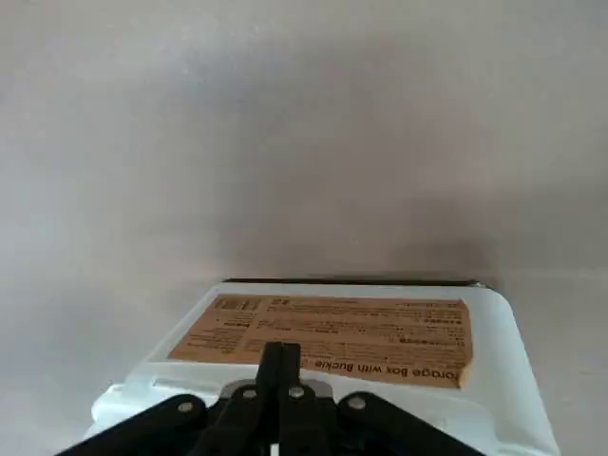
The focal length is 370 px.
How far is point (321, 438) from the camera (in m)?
0.080
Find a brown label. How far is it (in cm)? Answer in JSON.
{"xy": [391, 341], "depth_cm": 18.0}
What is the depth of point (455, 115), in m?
0.174
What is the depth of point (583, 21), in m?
0.144
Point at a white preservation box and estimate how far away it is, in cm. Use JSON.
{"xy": [497, 415], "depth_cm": 13.4}
